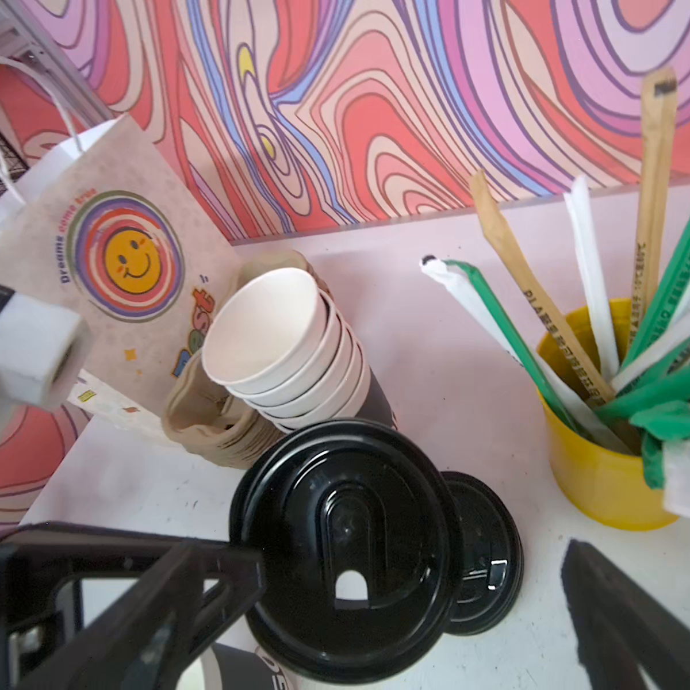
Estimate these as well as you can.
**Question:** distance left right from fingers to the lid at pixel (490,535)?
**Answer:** Right by 7.2 centimeters.

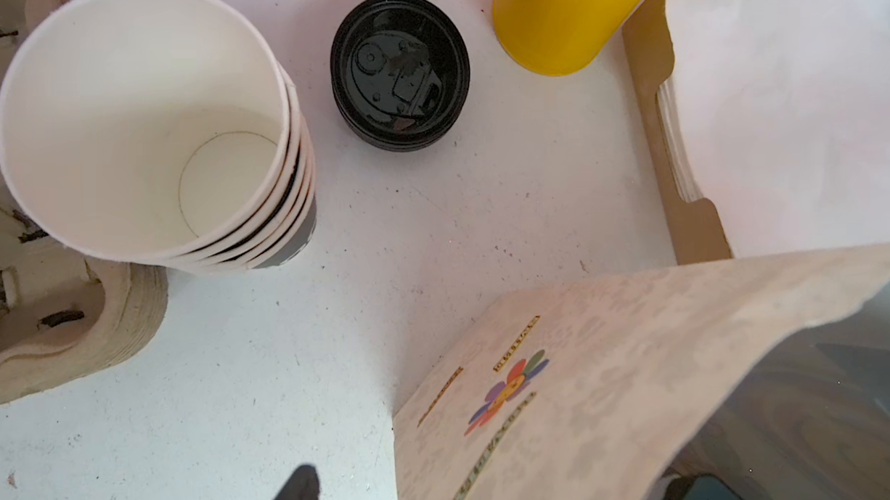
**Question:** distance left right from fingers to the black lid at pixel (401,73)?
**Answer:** Left by 1.9 centimeters.

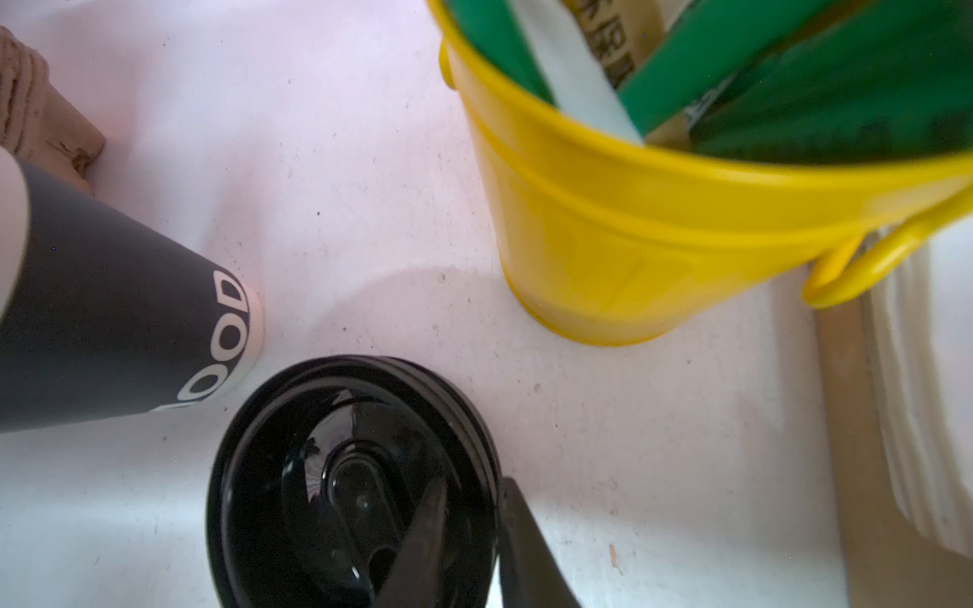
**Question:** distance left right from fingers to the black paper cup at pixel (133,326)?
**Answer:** Left by 11.9 centimeters.

